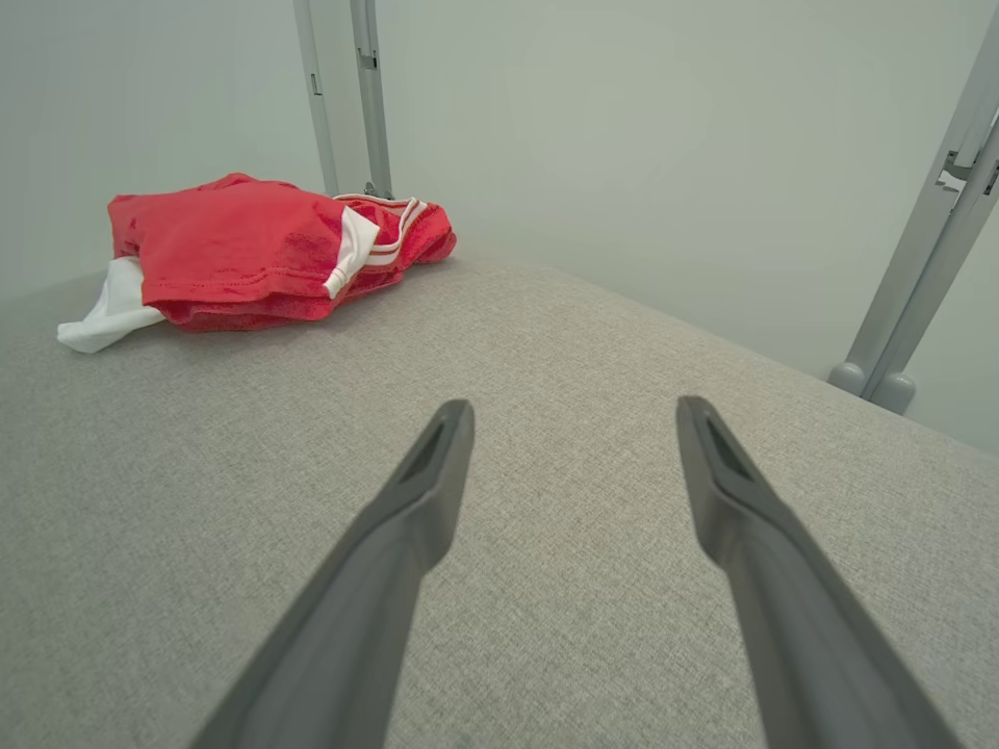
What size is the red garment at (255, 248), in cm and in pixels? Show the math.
Physical size: about 22.6 cm
Edges: (142, 267), (448, 218)
Size in the image = sqrt((448 - 142)^2 + (267 - 218)^2) = 310 px
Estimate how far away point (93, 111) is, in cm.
70.1
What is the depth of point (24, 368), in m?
0.33
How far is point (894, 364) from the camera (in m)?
0.61
